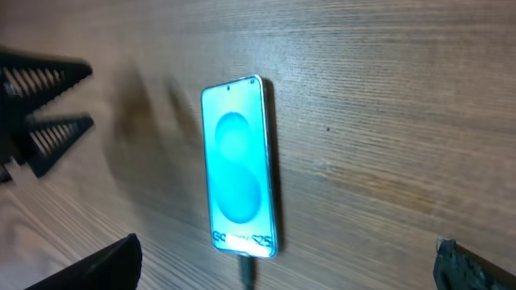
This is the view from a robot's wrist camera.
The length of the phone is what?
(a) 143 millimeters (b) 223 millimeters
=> (a)
